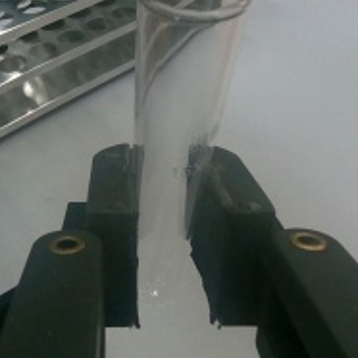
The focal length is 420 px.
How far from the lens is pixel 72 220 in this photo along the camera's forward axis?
0.088 meters

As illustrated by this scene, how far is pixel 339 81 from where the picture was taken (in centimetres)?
31.8

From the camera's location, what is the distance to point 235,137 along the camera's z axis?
0.277 meters

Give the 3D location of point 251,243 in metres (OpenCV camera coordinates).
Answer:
(0.013, 0.012, 0.081)

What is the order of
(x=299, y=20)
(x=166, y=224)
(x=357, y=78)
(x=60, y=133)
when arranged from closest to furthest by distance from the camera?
(x=166, y=224)
(x=60, y=133)
(x=357, y=78)
(x=299, y=20)

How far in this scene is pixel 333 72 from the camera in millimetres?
327

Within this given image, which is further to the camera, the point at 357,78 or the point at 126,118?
the point at 357,78

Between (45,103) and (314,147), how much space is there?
17.9 centimetres

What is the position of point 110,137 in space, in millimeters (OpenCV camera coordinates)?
(-46, -27, 275)

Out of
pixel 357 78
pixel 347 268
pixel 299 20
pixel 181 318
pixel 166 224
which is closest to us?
pixel 347 268

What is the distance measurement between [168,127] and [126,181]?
1.8 cm

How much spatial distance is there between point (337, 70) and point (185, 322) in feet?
0.755

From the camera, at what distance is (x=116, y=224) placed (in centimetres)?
7.7

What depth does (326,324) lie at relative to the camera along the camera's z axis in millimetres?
58

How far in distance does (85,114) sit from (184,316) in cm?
16.0

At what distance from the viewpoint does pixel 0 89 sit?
9.69 inches

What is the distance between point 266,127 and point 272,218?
21.1 cm

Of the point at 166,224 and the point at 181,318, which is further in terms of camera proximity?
the point at 181,318

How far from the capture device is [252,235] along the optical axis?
8.0 cm

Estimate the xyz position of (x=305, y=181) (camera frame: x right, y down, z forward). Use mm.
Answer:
(72, 2, 253)

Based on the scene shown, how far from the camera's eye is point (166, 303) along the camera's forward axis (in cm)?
20.0

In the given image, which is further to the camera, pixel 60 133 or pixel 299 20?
pixel 299 20

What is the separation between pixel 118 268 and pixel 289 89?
0.861 ft
